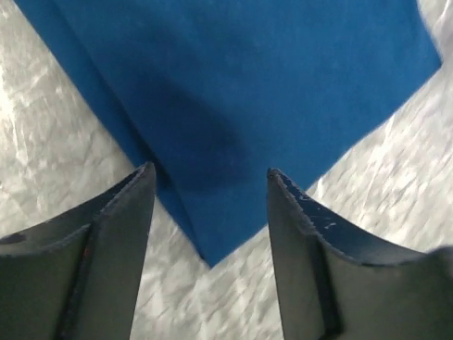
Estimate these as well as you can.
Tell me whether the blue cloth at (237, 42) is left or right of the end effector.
Right.
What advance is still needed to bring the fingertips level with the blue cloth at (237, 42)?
0.100 m.
